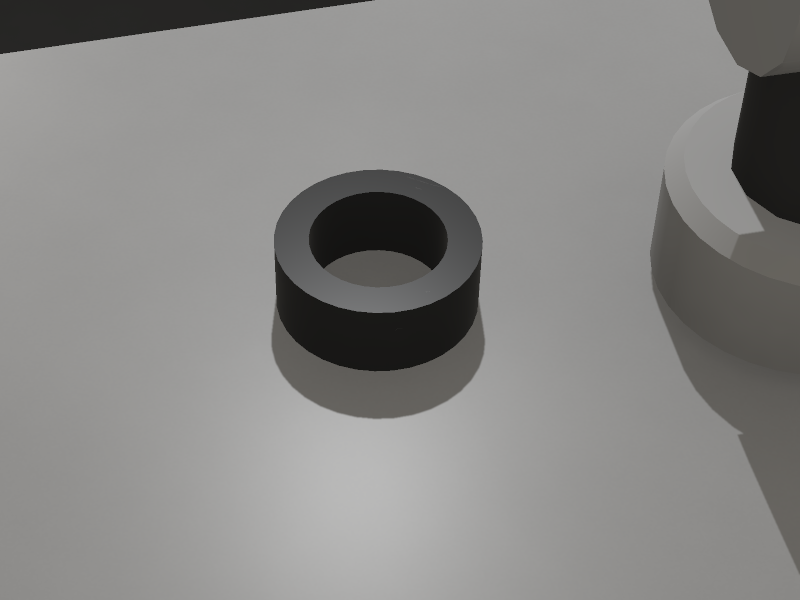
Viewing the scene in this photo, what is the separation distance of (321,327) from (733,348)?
0.307 ft

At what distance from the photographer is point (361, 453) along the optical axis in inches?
15.07

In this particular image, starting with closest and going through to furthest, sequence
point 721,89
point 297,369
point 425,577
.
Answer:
point 425,577 < point 297,369 < point 721,89

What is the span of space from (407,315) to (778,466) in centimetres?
8.7

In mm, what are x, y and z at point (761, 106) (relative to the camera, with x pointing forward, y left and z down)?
(376, -77, -41)

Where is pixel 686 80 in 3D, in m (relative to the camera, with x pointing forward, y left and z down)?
(0.478, -0.078, -0.060)

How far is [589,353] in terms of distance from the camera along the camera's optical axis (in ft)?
1.329

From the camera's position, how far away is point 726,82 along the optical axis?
1.566ft

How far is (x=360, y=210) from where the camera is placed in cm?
41.8

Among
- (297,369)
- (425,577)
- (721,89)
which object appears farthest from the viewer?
(721,89)

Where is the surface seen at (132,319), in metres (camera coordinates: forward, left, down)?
(0.410, 0.062, 0.005)

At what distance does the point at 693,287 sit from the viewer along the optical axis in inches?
15.66

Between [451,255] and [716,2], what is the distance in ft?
0.268

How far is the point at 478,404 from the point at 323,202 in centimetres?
6.1

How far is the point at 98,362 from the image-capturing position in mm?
400

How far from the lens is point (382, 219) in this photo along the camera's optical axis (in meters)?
0.421

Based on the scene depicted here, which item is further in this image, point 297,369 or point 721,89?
point 721,89

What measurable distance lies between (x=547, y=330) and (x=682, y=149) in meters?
0.052

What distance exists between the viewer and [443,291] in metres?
0.391

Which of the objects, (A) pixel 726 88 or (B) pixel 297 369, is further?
(A) pixel 726 88

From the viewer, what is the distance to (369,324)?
0.389m

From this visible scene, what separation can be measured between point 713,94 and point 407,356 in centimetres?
13.1
